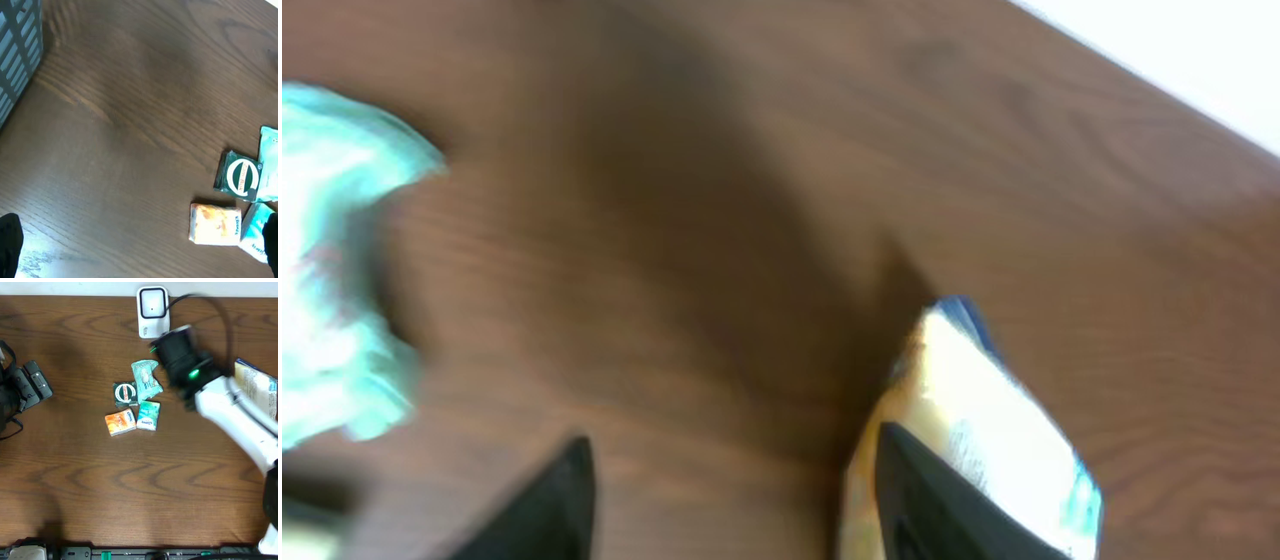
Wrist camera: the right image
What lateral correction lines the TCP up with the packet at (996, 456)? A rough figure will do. Close to 5 inches to the right.
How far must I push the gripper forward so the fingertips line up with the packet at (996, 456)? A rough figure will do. 5 inches forward.
